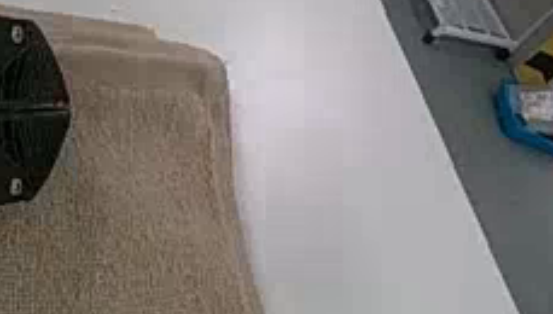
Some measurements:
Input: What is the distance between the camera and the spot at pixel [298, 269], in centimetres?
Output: Around 25.6 centimetres.
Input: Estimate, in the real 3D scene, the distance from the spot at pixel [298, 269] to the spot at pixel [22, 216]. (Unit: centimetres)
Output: Just about 12.6 centimetres.
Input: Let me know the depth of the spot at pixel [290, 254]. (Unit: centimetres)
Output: Close to 25.8 centimetres.
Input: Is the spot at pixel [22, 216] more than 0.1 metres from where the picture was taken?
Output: yes
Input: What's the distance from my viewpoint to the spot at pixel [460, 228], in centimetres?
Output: It's 32.2 centimetres away.
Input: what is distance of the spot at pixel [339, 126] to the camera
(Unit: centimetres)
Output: Maybe 31.7 centimetres.
